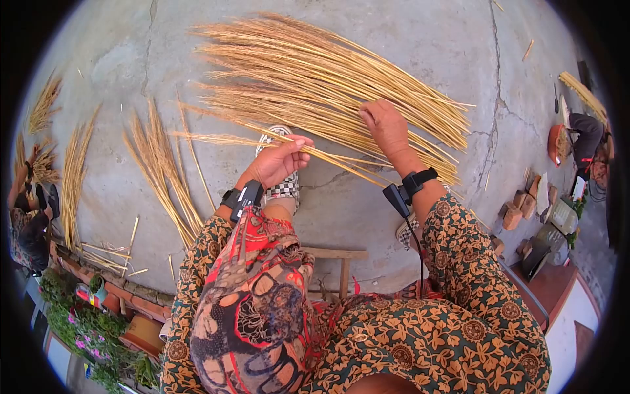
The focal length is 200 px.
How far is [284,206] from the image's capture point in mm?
397

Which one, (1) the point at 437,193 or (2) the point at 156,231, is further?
(2) the point at 156,231

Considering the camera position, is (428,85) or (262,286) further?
(428,85)

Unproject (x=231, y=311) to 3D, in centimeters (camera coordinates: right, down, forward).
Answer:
(-6.7, 8.6, 13.6)

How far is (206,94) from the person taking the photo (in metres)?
0.359

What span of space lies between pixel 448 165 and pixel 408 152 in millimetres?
296

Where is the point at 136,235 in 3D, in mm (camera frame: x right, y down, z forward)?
(-657, 113, 525)

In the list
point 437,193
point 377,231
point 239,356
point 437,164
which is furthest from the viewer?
point 377,231

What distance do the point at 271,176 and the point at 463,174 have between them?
0.615m

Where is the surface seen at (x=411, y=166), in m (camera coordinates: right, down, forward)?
(0.172, -0.069, 0.327)

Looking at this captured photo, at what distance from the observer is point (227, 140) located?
1.103 feet

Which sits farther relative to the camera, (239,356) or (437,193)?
(437,193)

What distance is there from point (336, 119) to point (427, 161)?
283mm

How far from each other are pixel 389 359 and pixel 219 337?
0.475 ft

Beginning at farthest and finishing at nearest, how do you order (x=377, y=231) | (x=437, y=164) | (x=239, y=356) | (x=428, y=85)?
(x=377, y=231)
(x=437, y=164)
(x=428, y=85)
(x=239, y=356)

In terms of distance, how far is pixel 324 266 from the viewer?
678mm

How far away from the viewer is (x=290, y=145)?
355 mm

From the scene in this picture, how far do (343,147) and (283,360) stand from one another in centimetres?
44.0

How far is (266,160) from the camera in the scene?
353mm

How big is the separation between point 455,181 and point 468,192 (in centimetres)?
12.3

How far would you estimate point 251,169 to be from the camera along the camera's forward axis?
0.354m

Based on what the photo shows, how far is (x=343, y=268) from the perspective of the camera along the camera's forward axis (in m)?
0.604

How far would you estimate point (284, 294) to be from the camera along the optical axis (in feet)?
0.541
